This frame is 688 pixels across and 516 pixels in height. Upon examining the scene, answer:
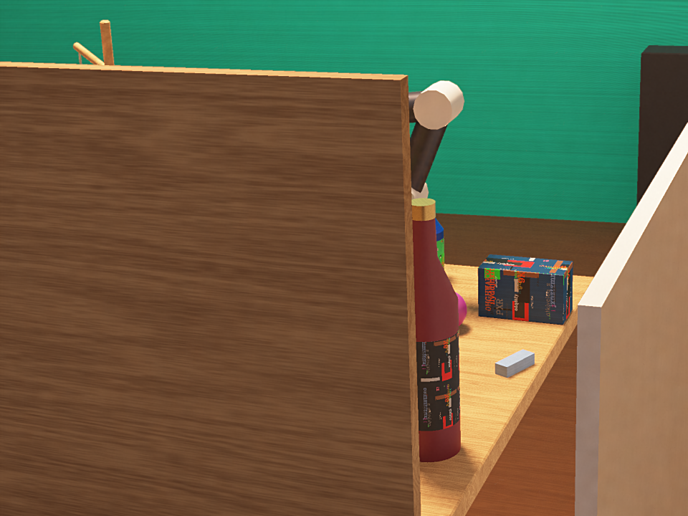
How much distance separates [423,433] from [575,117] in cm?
331.6

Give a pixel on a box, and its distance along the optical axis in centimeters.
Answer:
(525,289), 188.0 centimeters

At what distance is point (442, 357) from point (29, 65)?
21.71 inches

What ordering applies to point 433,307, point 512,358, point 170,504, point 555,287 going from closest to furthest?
point 170,504, point 433,307, point 512,358, point 555,287

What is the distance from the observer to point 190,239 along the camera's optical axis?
1.231 meters

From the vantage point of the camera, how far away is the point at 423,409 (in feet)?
4.880

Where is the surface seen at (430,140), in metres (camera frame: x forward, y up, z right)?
(1.883, 0.169, 0.124)

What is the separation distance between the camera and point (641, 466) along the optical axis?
4.595 feet

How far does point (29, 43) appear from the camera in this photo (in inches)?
206.82

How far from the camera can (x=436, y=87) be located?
1859mm

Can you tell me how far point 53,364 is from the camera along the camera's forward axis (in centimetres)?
134.3

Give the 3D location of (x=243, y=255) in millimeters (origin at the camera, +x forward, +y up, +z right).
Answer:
(1216, 2, -93)

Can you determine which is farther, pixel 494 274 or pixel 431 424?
pixel 494 274

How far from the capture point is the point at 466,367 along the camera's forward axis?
1.755 m

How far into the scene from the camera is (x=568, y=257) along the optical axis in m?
4.404

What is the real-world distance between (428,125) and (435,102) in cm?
3.5

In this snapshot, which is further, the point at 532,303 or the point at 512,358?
the point at 532,303

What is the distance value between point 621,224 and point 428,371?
3370 millimetres
